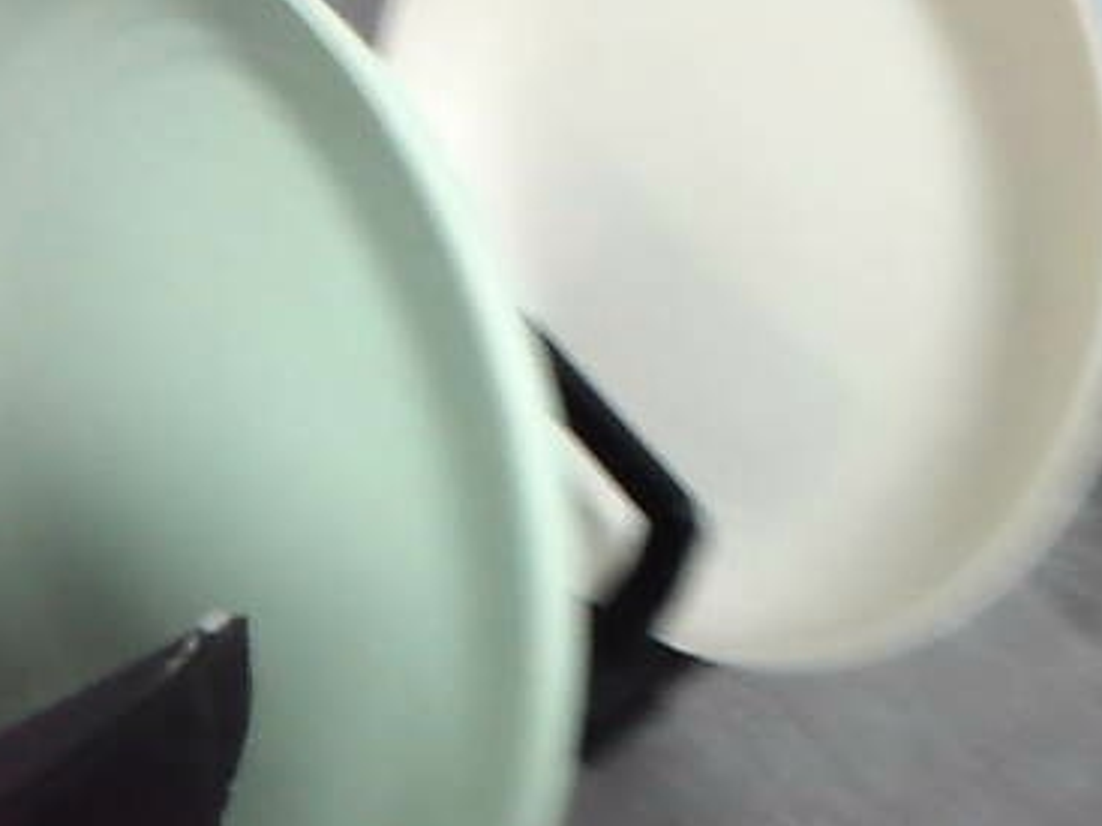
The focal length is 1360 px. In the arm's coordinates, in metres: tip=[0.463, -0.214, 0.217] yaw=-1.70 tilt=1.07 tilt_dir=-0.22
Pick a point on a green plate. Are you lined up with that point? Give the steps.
Green plate: pixel (157, 467)
Where the gripper would land if lowered vertically: below the image
Offset right in the image ≈ -0.089 m
Offset up in the image ≈ 0.085 m
Image right, in the arm's axes = (cos(yaw), sin(yaw)) = (cos(-1.70), sin(-1.70)) = (-0.129, -0.992)
Image up, in the arm's axes = (-sin(yaw), cos(yaw)) = (0.992, -0.129)
Move = offset right × image right + offset up × image up = -0.089 × (-0.129, -0.992) + 0.085 × (0.992, -0.129) = (0.096, 0.077) m
New position = tip + move = (0.463, -0.214) + (0.096, 0.077) = (0.559, -0.137) m
Distance to move = √(0.096² + 0.077²) = 0.123 m
Lined up (within 0.02 m)? 0.123 ≥ 0.02, so no
